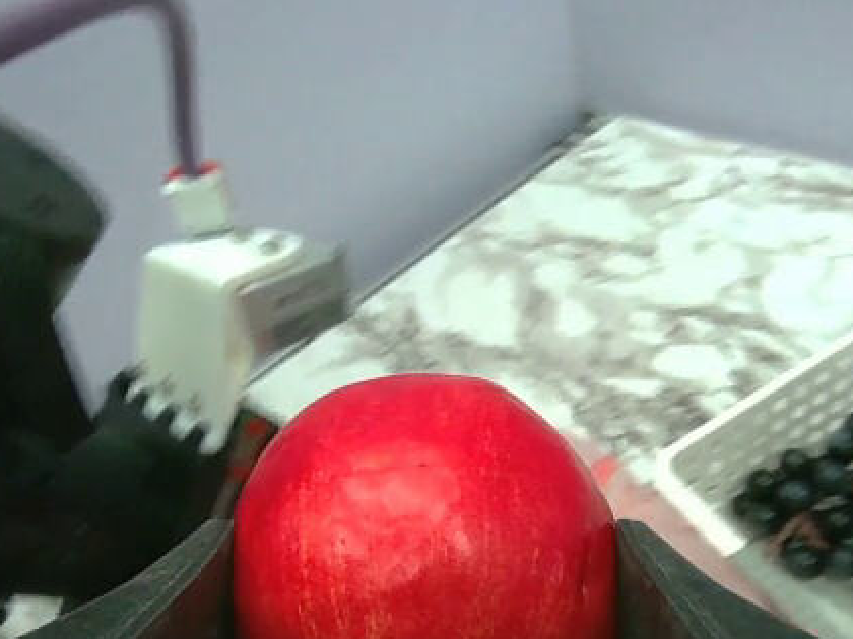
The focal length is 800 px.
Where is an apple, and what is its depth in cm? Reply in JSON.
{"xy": [425, 566], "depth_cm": 11.5}
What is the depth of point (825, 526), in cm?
40.8
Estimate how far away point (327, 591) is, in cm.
11.5
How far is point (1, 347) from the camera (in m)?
0.173
